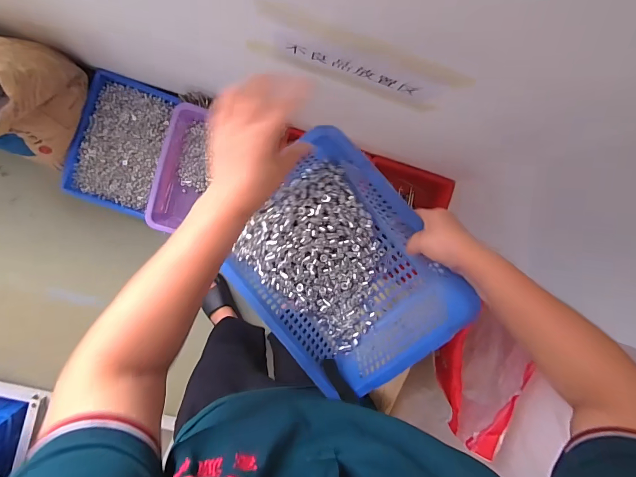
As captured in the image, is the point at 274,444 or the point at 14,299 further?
the point at 14,299

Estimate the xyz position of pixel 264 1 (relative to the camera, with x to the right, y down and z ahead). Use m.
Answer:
(-0.084, -0.374, 0.558)

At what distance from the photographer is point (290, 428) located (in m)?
0.331

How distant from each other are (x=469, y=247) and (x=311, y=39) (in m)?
0.419

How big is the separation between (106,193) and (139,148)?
0.175 m

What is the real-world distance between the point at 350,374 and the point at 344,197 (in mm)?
282

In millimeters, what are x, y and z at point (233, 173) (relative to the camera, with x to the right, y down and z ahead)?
(-88, -68, 368)

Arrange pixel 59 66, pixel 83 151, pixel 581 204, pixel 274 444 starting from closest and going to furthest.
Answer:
pixel 274 444, pixel 581 204, pixel 59 66, pixel 83 151

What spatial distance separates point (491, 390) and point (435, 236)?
0.619 m

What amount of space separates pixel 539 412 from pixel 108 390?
77.7cm

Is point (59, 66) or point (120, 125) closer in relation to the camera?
point (59, 66)

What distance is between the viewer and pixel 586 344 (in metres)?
0.360

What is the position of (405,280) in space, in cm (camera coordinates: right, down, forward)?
(15.1, 7.2, 61.0)

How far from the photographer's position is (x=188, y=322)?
1.190 ft

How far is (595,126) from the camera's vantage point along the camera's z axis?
55.7 centimetres

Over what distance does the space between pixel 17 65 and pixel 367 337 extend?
2.864 ft

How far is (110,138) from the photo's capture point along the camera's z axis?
3.592 ft

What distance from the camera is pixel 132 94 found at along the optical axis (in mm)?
1092

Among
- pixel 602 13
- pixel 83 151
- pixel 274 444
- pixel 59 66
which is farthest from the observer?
pixel 83 151

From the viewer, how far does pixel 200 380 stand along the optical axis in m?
0.714

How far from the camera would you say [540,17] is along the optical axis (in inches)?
24.40

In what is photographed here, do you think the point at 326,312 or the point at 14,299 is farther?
the point at 14,299

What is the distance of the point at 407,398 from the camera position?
0.904 metres
